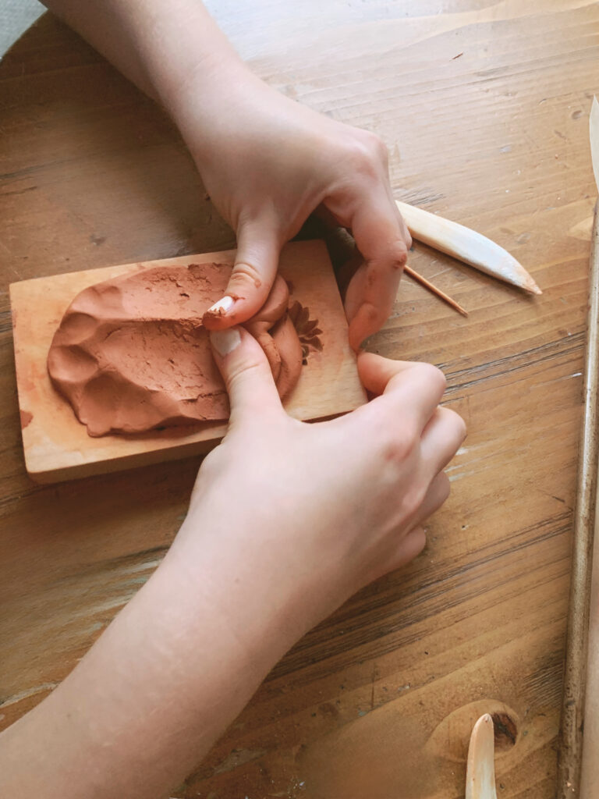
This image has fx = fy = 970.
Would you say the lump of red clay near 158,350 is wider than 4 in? No
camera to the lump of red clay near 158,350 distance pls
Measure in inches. ~16.3 in
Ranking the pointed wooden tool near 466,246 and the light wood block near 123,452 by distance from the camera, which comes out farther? The pointed wooden tool
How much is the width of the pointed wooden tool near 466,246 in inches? ~0.6 in
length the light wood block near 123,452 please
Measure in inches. ~5.6 in
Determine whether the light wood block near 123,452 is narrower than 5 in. Yes
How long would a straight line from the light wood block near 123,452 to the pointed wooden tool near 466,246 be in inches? ~7.5 in
